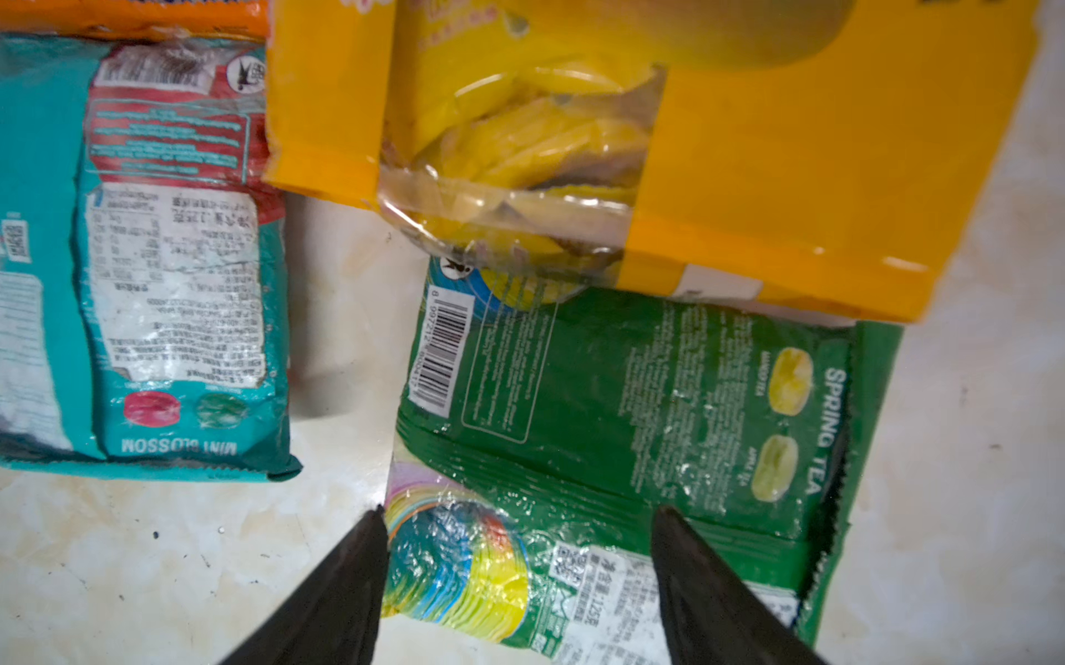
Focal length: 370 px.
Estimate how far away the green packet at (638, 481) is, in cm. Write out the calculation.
Physical span ~ 13.2 cm
Endpoints: (397, 446), (848, 512)
Span in pixels = sqrt((848 - 397)**2 + (512 - 446)**2) = 456 px
Distance from the camera = focal length * physical span / span in pixels = 370 * 13.2 / 456 = 10.7 cm
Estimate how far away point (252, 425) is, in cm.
12.2
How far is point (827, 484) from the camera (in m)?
0.106
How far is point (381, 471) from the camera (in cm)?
14.8
